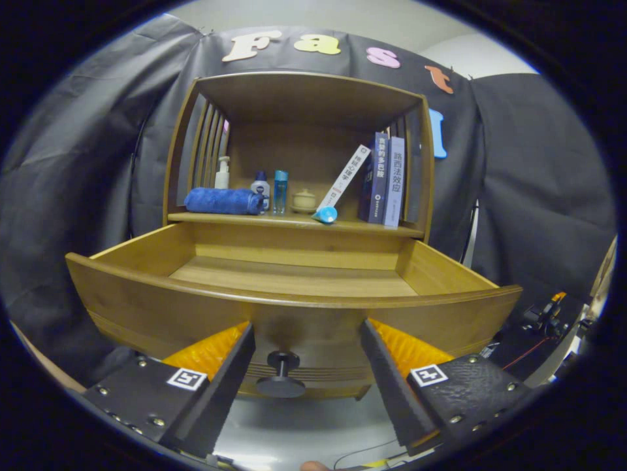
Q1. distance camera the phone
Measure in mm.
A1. No phone in view, so I can't say.

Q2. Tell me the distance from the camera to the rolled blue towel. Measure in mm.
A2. 416 mm

